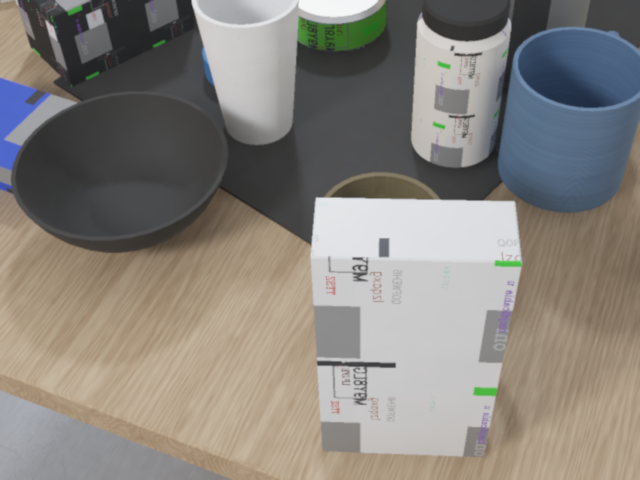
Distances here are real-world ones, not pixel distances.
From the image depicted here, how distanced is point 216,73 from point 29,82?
0.641ft

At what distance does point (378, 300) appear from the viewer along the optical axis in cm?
42.3

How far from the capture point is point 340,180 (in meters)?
0.670

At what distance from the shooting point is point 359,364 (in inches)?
18.19

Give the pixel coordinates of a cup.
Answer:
[252,63]

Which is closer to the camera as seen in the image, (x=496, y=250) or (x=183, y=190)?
(x=496, y=250)

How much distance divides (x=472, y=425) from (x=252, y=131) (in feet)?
0.951

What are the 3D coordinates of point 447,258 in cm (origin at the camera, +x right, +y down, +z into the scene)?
(5.4, 0.8, 40.1)

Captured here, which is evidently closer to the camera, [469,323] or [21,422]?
[469,323]

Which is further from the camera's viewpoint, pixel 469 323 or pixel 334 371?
pixel 334 371

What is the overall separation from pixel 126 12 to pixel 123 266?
9.07 inches

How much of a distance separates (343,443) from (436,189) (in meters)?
0.216

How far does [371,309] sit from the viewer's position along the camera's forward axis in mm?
429

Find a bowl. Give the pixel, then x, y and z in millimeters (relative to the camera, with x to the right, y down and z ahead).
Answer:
[120,170], at (-144, -50, 677)

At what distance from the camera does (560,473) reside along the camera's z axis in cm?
51.5

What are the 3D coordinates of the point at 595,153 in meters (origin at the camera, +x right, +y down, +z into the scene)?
(0.177, -0.056, 0.601)

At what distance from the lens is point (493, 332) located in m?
0.436

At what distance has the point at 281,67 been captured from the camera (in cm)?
64.7

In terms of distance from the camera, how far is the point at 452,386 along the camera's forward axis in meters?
0.472
